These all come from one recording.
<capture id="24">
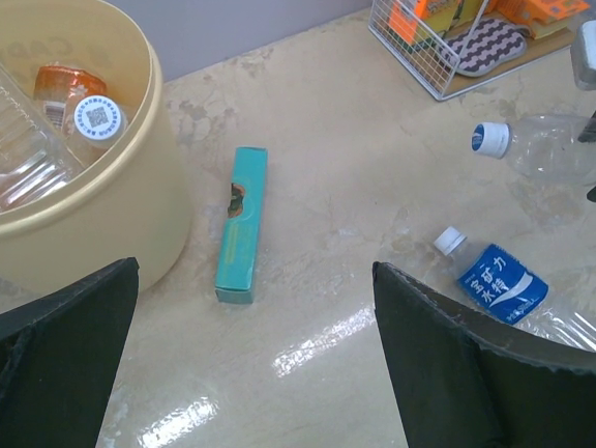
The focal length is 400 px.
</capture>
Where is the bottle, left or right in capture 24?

right

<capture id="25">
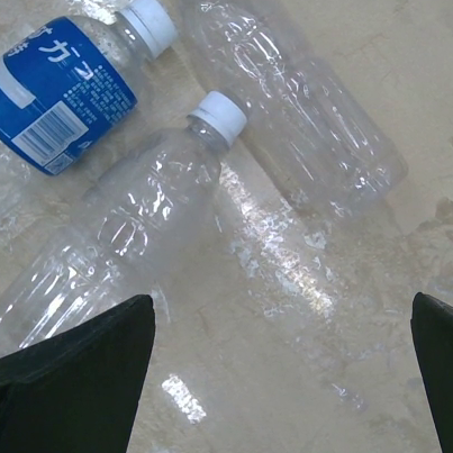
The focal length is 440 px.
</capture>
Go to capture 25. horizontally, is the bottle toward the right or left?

left

